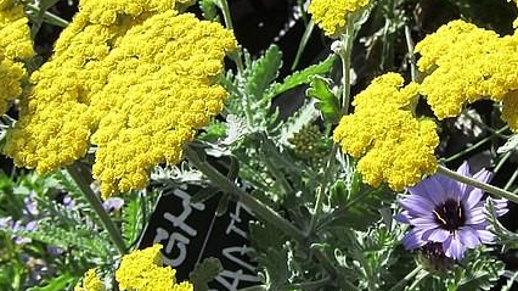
how wide would u say the purple daisy flower at (448, 216) is 38 millimetres
